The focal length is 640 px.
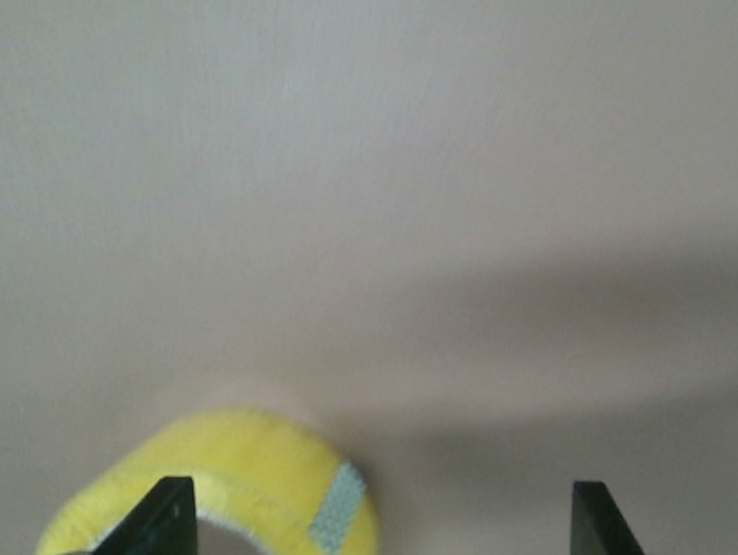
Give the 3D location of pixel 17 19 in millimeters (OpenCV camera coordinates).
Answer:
(-132, -97, 251)

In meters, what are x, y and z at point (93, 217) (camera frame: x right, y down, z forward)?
(-0.106, -0.023, 0.257)

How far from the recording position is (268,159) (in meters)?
0.24

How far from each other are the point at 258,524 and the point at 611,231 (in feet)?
0.49

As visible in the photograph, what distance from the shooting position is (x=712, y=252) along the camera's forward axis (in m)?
0.21

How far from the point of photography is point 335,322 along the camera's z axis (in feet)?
0.80

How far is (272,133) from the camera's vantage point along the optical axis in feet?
0.78

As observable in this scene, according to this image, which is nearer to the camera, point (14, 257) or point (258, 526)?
point (258, 526)

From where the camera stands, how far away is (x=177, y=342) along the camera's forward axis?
0.847 feet

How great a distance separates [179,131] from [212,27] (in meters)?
0.04

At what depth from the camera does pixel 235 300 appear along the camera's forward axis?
250mm

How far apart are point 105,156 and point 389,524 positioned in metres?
0.18

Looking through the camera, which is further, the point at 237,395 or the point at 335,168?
the point at 237,395

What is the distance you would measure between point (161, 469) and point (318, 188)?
10.8 centimetres

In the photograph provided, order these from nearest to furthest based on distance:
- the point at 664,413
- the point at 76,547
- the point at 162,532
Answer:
1. the point at 162,532
2. the point at 76,547
3. the point at 664,413

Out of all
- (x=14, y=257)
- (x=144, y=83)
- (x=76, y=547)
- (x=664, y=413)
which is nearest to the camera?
(x=76, y=547)

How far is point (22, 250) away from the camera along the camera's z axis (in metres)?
0.27

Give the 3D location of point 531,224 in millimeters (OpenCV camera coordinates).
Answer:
(58, -19, 223)

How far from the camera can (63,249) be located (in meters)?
0.26

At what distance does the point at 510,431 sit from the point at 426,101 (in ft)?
0.41

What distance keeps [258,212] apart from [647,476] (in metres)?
0.17

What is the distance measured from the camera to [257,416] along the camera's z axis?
0.25m
